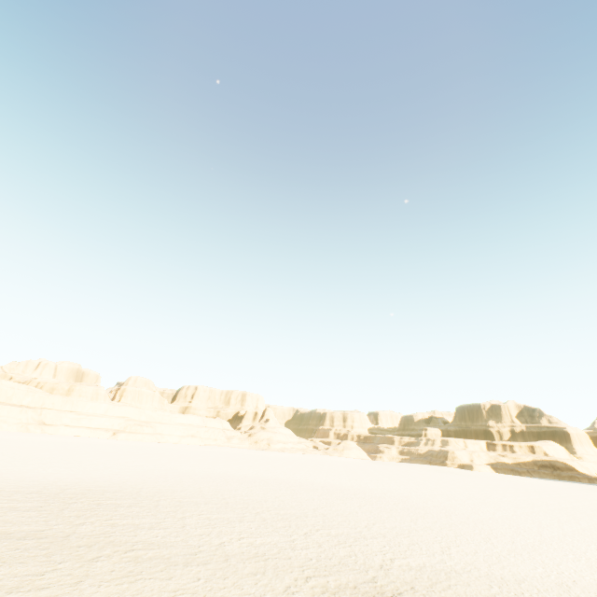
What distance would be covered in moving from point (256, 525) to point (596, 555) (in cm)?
1462

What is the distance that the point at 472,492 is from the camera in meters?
32.2

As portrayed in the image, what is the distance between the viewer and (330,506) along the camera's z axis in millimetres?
17766

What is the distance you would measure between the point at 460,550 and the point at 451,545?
27.3 inches

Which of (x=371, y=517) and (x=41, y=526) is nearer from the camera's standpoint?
(x=41, y=526)

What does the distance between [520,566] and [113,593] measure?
42.2ft

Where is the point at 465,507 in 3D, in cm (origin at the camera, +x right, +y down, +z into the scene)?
(1235, 1545, 2202)

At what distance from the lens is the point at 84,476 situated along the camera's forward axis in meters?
20.3

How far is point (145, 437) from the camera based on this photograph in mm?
72688

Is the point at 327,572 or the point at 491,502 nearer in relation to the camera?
the point at 327,572

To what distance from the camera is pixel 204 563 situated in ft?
27.4

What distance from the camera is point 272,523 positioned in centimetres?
1302

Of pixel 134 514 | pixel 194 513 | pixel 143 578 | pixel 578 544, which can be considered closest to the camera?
pixel 143 578

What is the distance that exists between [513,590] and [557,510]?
2447 cm

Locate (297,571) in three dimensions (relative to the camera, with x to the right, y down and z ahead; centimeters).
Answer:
(-4, 771, 843)

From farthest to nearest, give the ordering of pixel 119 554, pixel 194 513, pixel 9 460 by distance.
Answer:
pixel 9 460 > pixel 194 513 > pixel 119 554

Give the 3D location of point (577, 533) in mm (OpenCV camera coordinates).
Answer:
(15882, 13336, 16969)

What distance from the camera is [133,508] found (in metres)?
13.3

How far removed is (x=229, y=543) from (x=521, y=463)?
9447 cm

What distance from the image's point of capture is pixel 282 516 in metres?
14.5

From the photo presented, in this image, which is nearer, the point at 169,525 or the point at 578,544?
the point at 169,525

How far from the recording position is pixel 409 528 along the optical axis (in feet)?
47.4

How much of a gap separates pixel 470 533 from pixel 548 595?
717cm
